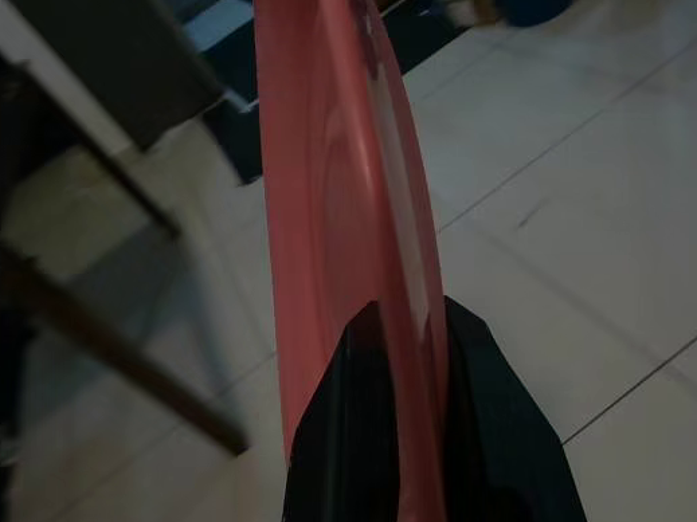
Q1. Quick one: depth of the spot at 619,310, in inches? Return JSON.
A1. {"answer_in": 36.1}

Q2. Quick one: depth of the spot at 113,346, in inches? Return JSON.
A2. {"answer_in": 35.2}

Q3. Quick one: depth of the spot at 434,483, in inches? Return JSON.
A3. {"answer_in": 2.7}

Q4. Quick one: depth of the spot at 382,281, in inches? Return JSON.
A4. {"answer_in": 2.7}

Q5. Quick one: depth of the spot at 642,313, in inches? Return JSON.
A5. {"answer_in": 35.5}

